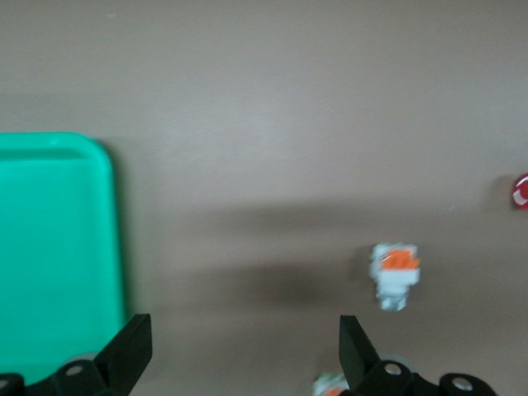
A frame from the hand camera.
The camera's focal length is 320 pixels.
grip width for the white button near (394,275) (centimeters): 4.5
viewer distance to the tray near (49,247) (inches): 13.1
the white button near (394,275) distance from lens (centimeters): 30.9
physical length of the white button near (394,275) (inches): 2.6
